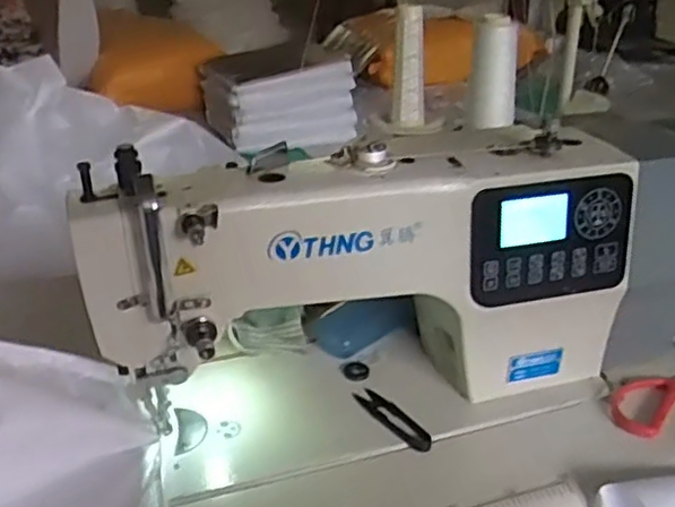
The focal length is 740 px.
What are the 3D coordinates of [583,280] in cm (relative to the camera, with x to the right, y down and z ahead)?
(21.7, 2.3, 64.5)

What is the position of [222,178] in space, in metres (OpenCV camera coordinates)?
(-0.090, -0.059, 0.581)

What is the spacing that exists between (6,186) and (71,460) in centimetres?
73.0

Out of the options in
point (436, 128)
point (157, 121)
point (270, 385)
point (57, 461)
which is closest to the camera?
point (57, 461)

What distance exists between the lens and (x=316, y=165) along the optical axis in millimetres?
603

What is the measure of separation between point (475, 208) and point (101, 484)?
0.362 meters

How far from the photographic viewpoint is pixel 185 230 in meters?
0.535

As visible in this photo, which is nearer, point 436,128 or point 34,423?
point 34,423

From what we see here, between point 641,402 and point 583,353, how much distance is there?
0.080 meters

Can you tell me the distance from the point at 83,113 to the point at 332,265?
1069mm

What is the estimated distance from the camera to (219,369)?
2.516 feet

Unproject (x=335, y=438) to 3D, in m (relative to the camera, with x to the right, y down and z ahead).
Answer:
(-0.002, 0.172, 0.691)

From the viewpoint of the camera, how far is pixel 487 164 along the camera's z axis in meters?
0.607

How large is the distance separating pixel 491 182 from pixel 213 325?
0.811 feet

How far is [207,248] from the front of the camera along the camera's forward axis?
0.551 metres

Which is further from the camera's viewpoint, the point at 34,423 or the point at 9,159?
the point at 9,159

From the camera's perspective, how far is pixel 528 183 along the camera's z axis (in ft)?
1.944

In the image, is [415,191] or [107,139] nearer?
[415,191]

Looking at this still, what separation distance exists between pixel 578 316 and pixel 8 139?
3.019ft

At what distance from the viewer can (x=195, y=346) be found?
0.564m

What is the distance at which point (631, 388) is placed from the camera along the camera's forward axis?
699mm

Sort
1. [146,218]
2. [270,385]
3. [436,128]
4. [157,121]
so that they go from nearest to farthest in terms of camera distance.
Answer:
[146,218] < [270,385] < [436,128] < [157,121]

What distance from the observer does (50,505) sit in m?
0.549
